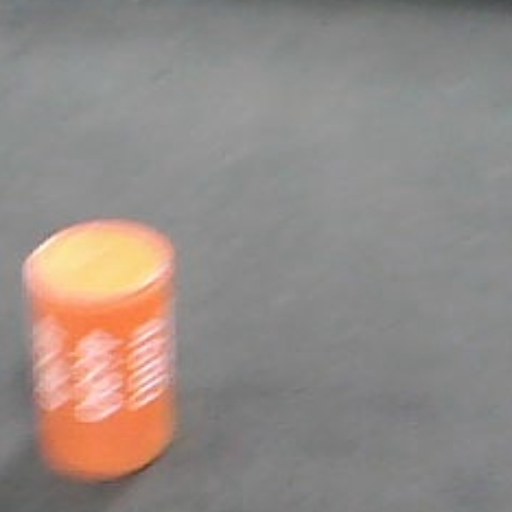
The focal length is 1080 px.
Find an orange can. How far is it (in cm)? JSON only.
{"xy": [99, 351], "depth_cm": 35.7}
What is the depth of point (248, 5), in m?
0.820
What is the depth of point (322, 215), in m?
0.559
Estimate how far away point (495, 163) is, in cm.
62.4
